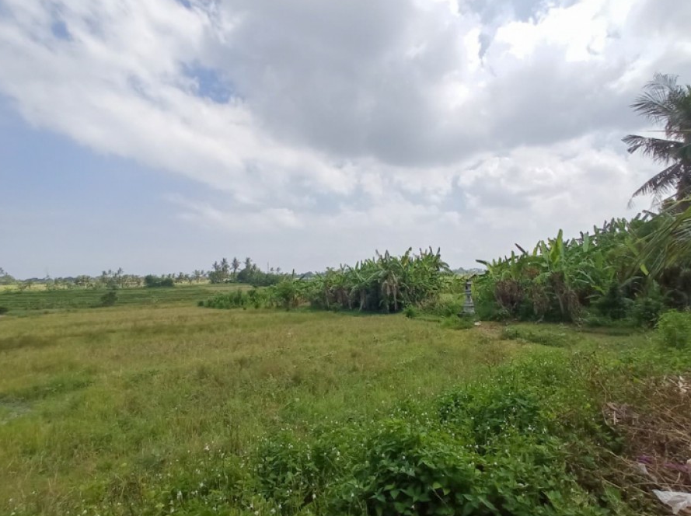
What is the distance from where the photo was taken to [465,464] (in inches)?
82.9

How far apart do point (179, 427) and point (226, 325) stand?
935 cm

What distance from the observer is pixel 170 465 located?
317 centimetres

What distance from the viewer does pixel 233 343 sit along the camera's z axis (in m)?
9.56

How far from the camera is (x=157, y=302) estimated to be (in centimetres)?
3119

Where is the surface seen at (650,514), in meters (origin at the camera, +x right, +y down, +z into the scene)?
(1.71, 1.44, 2.19)

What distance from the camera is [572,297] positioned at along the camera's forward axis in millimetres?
10989

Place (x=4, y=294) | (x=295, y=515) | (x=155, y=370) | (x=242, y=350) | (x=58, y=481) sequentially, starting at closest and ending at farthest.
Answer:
(x=295, y=515) → (x=58, y=481) → (x=155, y=370) → (x=242, y=350) → (x=4, y=294)

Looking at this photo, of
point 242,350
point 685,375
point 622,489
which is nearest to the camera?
point 622,489

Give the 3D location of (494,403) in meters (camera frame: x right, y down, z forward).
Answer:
(1.26, 1.23, 3.34)

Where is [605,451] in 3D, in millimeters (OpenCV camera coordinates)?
(1805, 1345, 2734)

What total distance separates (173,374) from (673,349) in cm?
726

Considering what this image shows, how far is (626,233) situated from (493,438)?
39.2ft

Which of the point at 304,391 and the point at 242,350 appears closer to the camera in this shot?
the point at 304,391

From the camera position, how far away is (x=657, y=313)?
9054mm

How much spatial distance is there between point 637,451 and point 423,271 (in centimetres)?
1518

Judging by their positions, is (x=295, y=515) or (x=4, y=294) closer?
(x=295, y=515)

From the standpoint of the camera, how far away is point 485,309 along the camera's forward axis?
1305 cm

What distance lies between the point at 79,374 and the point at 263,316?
9.44 m

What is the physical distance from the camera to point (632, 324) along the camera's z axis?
9289 mm

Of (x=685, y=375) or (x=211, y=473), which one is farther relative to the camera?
(x=685, y=375)

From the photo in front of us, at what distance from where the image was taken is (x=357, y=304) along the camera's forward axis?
63.0 feet

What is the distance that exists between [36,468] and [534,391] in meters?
4.45
